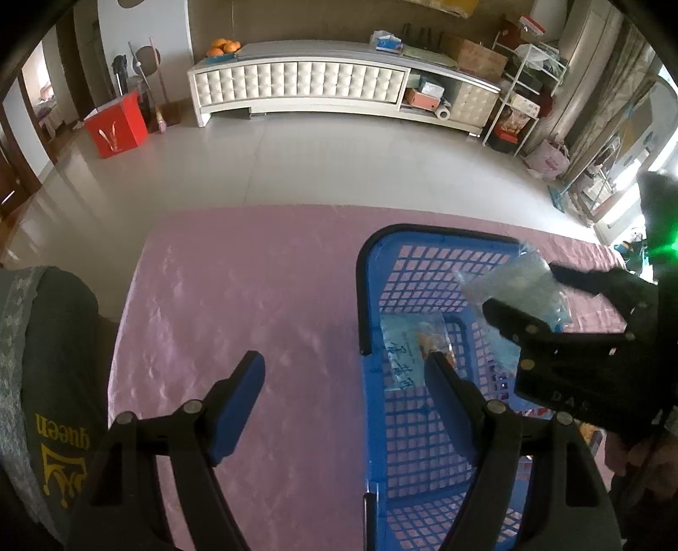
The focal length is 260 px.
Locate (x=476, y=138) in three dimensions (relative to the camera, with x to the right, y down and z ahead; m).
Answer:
(0.835, -0.894, 1.278)

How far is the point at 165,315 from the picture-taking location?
24.3cm

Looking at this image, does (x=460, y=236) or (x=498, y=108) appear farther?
(x=498, y=108)

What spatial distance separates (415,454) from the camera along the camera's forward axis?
21.0cm

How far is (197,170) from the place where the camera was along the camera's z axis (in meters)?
0.921

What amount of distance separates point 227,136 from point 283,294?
1.156 m

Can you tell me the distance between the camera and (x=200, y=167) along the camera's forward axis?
93.2cm

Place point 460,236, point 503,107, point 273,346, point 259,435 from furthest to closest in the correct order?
point 503,107 → point 273,346 → point 259,435 → point 460,236

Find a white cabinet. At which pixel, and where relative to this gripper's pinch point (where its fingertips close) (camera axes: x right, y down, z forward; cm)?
[305,81], offset (-17.4, -99.0, 82.1)

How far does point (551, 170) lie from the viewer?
113.4 cm

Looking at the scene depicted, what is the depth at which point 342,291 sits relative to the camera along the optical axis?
0.284m

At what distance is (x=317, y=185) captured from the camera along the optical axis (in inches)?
36.67

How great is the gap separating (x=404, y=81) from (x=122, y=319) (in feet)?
4.586

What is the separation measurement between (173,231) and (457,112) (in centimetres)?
149.9

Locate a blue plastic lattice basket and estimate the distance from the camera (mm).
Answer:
(424,271), 208 mm

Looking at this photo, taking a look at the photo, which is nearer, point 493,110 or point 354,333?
point 354,333

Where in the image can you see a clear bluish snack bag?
[509,284]

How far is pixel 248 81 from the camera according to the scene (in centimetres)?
89.9

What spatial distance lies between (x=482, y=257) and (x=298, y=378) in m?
0.200

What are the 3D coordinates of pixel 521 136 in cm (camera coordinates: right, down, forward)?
(111.7, -91.4, 114.1)

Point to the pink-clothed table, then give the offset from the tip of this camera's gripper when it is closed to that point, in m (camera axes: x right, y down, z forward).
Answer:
(237,288), offset (-0.115, -0.028, 0.140)
